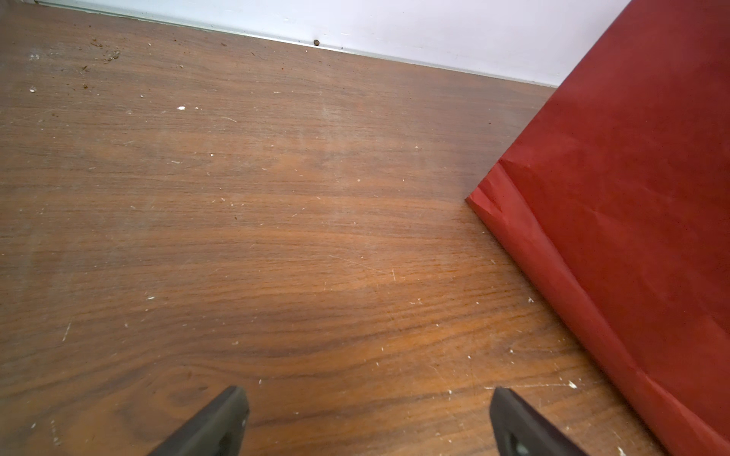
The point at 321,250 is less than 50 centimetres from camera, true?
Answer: yes
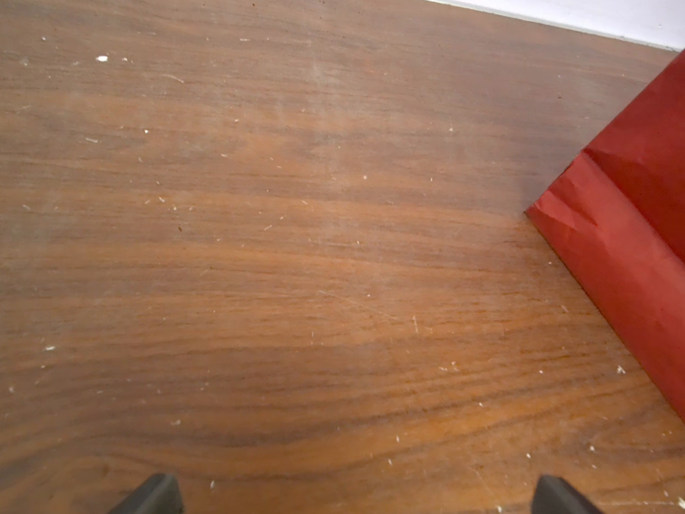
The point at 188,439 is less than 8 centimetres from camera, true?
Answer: no
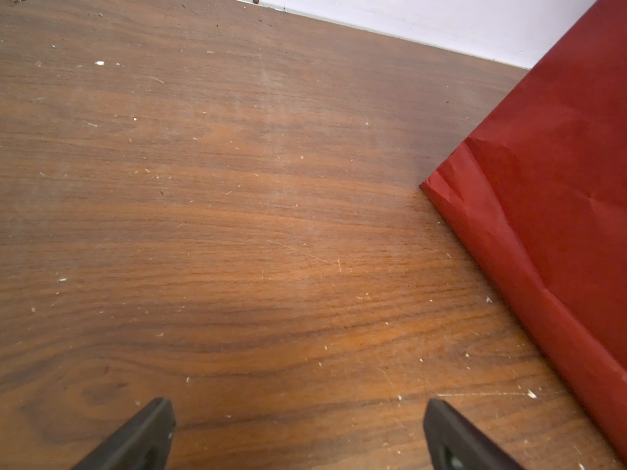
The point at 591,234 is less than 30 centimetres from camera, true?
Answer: yes
